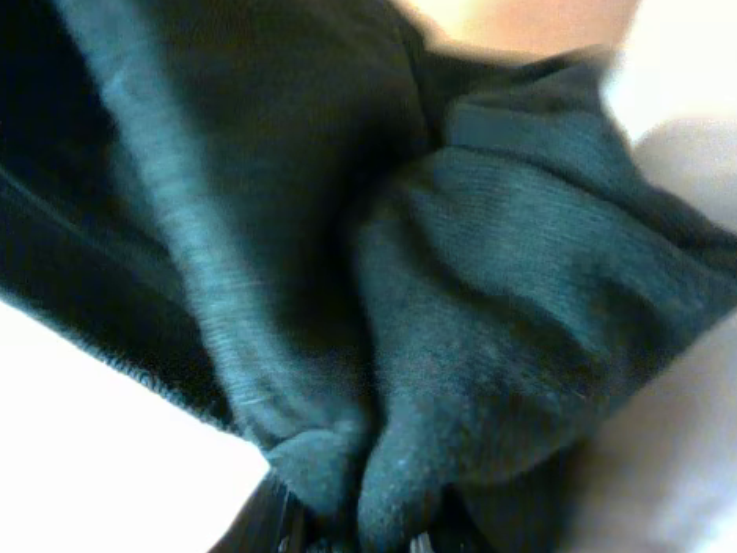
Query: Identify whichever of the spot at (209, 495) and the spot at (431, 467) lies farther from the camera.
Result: The spot at (209, 495), by depth.
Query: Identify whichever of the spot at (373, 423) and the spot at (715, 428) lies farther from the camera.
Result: The spot at (715, 428), by depth.
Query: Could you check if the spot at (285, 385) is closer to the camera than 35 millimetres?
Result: No
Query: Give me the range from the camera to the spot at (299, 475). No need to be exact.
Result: Roughly 73 millimetres from the viewpoint.
